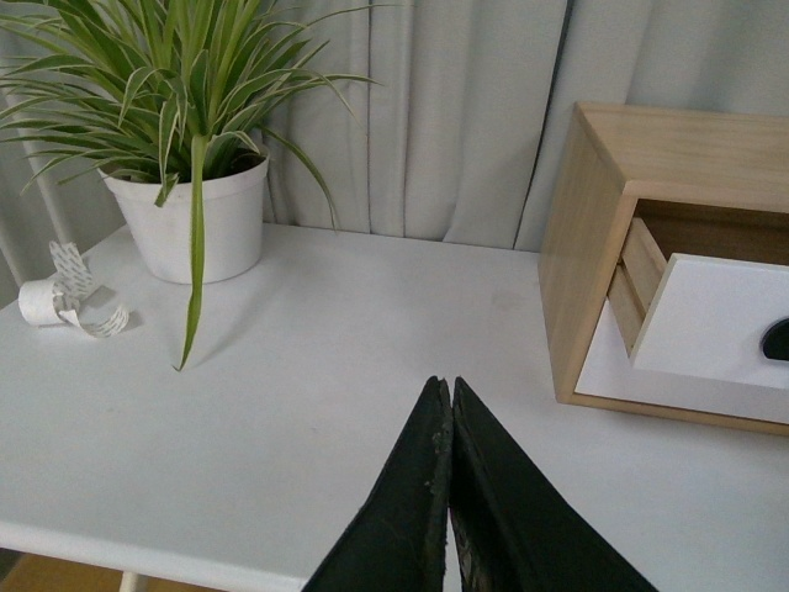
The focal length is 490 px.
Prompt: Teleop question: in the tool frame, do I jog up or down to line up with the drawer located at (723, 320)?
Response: down

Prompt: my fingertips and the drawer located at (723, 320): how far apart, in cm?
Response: roughly 24 centimeters

